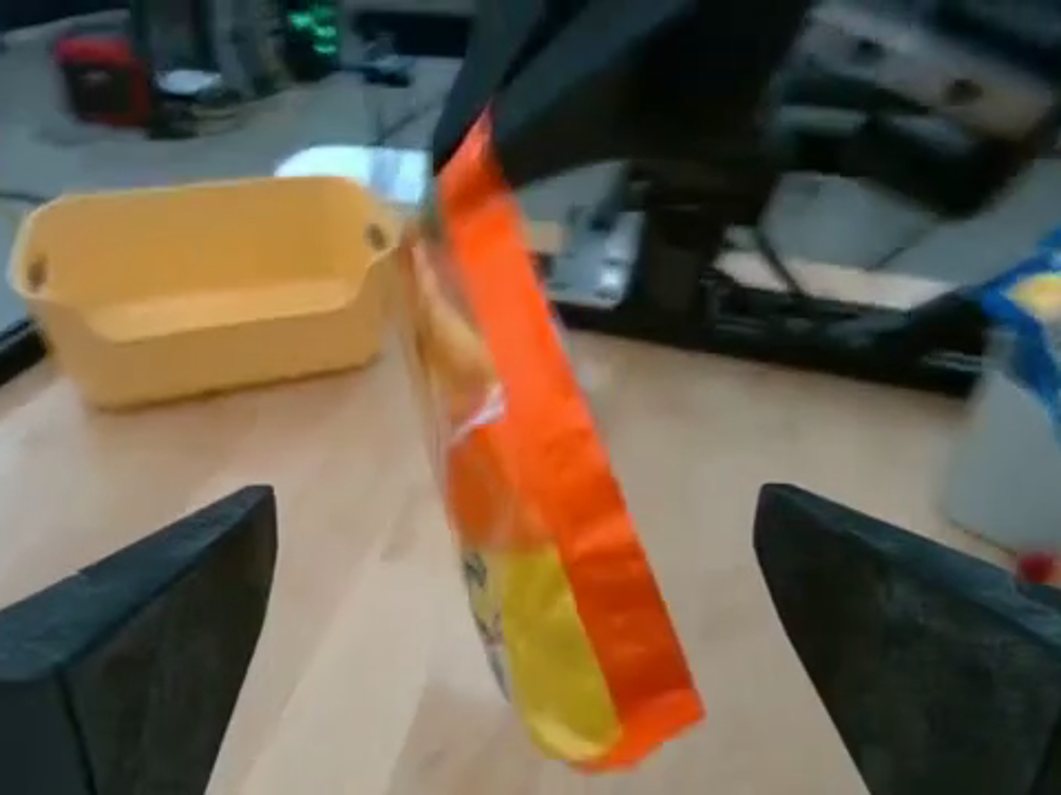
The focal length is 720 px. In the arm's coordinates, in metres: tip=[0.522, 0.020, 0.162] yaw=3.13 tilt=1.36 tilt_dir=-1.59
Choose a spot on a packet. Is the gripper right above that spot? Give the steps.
Packet: at (586, 659)
Where the gripper would land: (523, 529)
Gap right in the image ≈ 0.008 m
Gap up in the image ≈ -0.015 m
Image right, in the arm's axes = (cos(yaw), sin(yaw)) = (cos(3.13), sin(3.13)) = (-1.000, 0.012)
Image up, in the arm's axes = (-sin(yaw), cos(yaw)) = (-0.012, -1.000)
Move = gap right × image right + gap up × image up = 0.008 × (-1.000, 0.012) + (-0.015) × (-0.012, -1.000) = (-0.008, 0.015) m
Target = tip + move = (0.522, 0.020) + (-0.008, 0.015) = (0.514, 0.035) m
Length of the move = √((-0.008)² + 0.015²) = 0.017 m
Lined up (within 0.02 m)? 0.017 < 0.02, so yes
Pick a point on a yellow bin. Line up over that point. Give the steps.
Yellow bin: at (197, 288)
Where the gripper would land: (523, 529)
Gap right in the image ≈ -0.180 m
Gap up in the image ≈ 0.365 m
Image right, in the arm's axes = (cos(yaw), sin(yaw)) = (cos(3.13), sin(3.13)) = (-1.000, 0.012)
Image up, in the arm's axes = (-sin(yaw), cos(yaw)) = (-0.012, -1.000)
Move = gap right × image right + gap up × image up = -0.180 × (-1.000, 0.012) + 0.365 × (-0.012, -1.000) = (0.176, -0.367) m
Target = tip + move = (0.522, 0.020) + (0.176, -0.367) = (0.698, -0.347) m
Length of the move = √(0.176² + (-0.367)²) = 0.407 m
Lined up already (within 0.02 m)? 0.407 ≥ 0.02, so no
